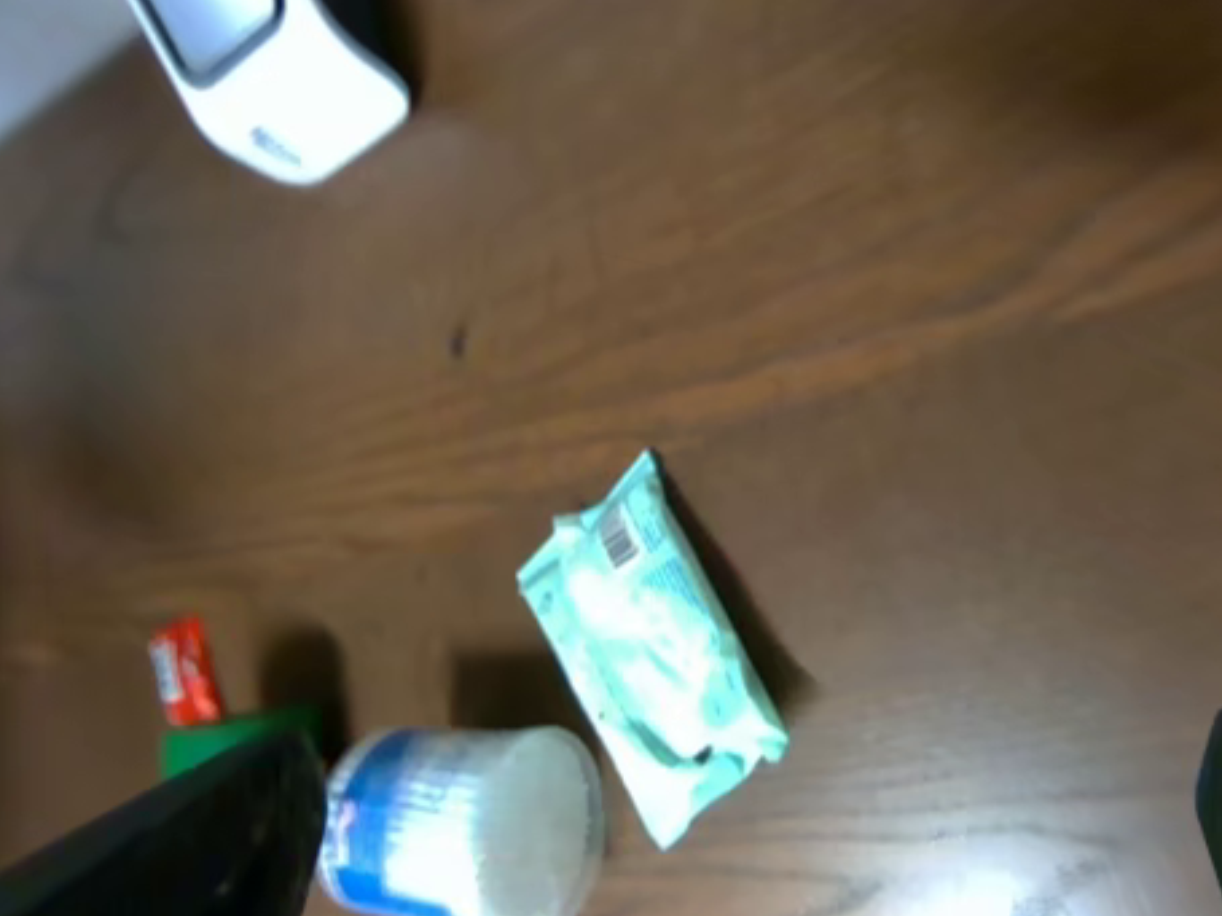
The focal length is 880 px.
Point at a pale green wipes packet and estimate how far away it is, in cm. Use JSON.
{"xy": [619, 589], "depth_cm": 34.3}
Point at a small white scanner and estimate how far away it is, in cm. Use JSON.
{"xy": [296, 98], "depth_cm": 39.1}
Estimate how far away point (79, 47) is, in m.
0.520
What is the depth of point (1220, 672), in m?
0.281
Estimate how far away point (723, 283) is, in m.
0.356
